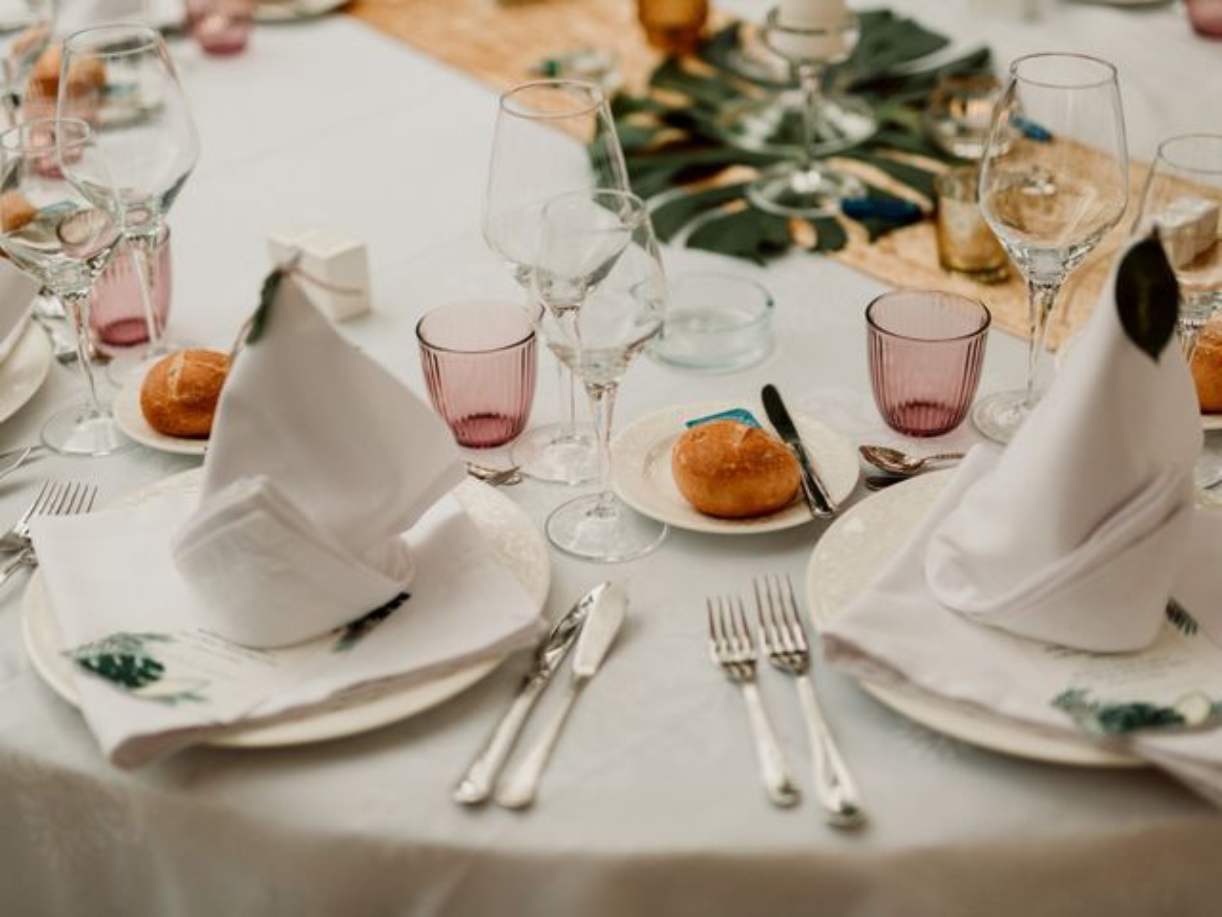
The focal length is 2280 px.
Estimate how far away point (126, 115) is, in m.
1.555
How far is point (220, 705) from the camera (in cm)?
109.9
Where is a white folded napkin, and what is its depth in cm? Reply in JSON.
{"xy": [231, 681], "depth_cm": 111.9}
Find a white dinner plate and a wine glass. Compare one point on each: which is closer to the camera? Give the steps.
White dinner plate: at (354, 709), depth ~ 110.7 cm
Wine glass: at (514, 203), depth ~ 134.1 cm
Depths: 110.7 < 134.1
Answer: white dinner plate
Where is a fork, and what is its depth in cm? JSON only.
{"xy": [816, 725], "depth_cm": 109.3}
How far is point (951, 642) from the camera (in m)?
1.121
